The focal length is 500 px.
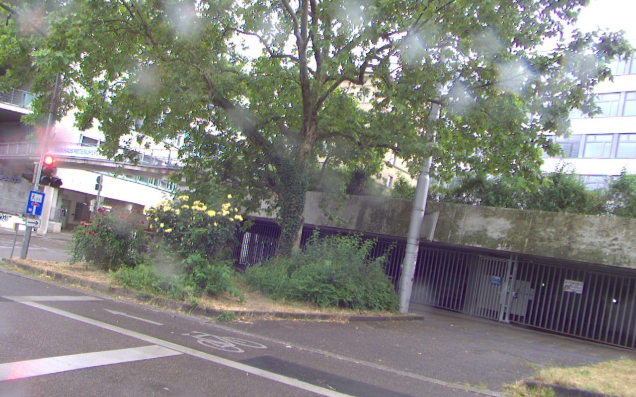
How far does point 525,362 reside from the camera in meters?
10.1

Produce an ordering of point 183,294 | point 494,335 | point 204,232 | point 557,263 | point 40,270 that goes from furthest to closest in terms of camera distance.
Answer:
point 557,263, point 494,335, point 40,270, point 204,232, point 183,294

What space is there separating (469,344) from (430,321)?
3535mm

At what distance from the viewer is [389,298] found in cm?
1436

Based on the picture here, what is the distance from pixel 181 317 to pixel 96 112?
12.9 m

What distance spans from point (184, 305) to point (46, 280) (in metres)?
4.20

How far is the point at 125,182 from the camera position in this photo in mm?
41985

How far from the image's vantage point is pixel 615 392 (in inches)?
261

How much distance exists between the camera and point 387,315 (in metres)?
13.6

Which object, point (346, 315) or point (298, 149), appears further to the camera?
point (298, 149)

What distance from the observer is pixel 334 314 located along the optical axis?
1184cm

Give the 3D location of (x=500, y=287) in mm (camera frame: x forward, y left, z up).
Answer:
(19175, -6960, -3293)

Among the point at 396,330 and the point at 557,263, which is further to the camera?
the point at 557,263

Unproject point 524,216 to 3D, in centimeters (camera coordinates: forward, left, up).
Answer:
(1823, -733, -65)

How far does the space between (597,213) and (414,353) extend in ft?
39.3

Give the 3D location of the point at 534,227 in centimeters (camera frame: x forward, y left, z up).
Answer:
(1789, -756, -103)

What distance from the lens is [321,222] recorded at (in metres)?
23.2

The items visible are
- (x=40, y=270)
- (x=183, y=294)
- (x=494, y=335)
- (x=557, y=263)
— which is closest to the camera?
(x=183, y=294)

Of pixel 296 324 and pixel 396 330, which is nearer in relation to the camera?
pixel 296 324

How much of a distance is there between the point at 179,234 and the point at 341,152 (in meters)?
9.98

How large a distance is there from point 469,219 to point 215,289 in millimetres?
11780

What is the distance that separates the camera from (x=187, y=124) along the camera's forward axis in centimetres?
2157

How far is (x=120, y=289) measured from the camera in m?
10.7
